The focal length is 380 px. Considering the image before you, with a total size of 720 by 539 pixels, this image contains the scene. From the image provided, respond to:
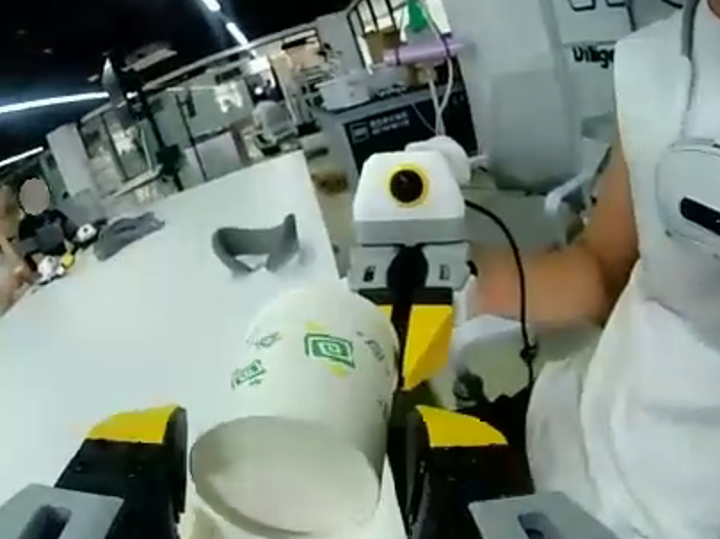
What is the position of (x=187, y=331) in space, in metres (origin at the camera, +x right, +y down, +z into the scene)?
(-0.276, 0.105, 0.560)

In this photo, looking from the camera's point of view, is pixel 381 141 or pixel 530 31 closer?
pixel 530 31

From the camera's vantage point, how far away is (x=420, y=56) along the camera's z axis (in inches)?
87.28

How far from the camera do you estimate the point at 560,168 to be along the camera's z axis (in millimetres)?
1271

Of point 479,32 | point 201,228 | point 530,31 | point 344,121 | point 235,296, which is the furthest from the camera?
point 344,121

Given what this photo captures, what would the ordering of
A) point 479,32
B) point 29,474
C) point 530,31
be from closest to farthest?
point 29,474, point 530,31, point 479,32

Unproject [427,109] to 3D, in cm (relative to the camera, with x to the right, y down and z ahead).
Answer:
(55.6, -122.5, 271.6)

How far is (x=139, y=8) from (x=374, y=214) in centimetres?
443.8

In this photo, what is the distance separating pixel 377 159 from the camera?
0.813 feet

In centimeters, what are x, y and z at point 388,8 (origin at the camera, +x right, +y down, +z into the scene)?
(57.1, -389.4, 468.5)

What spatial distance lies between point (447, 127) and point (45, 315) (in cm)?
289.4

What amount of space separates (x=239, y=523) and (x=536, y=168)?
1.556m

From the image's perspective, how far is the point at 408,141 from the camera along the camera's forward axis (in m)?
2.821

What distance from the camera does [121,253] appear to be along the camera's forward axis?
1.047 metres

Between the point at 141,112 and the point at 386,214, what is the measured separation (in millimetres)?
1927

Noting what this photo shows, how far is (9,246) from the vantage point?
3.984 feet

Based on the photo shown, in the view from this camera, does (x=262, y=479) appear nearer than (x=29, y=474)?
Yes

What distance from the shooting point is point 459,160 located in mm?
266

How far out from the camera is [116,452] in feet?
0.233

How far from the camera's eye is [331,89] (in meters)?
2.688

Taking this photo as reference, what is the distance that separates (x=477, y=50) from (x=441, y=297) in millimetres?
2560

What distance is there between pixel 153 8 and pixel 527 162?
418.1 cm

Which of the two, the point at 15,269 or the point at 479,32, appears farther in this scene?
the point at 479,32
